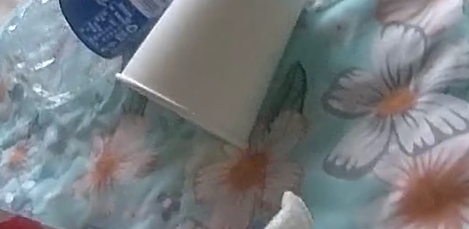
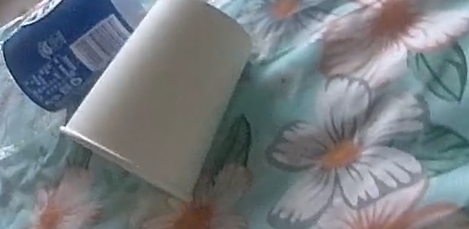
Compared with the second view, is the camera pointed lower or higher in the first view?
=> Lower.
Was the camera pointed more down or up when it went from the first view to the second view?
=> Up.
